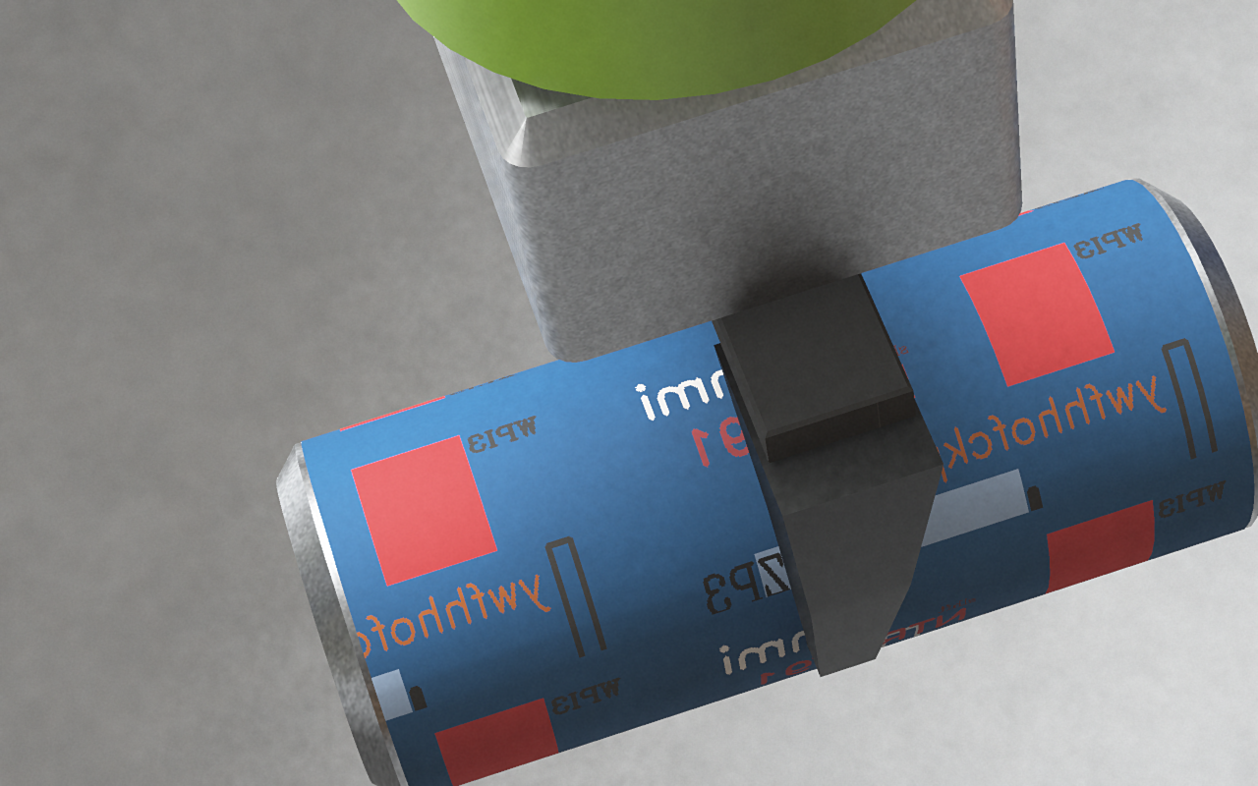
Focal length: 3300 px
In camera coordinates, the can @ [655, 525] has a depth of 44.4 centimetres.
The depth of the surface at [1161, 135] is 187.3 centimetres.
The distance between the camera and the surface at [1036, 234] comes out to 46.1 centimetres.
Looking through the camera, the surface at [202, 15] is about 194.0 centimetres away.
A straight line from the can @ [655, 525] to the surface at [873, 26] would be 11.2 centimetres long.
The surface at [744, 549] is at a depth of 44.5 centimetres.
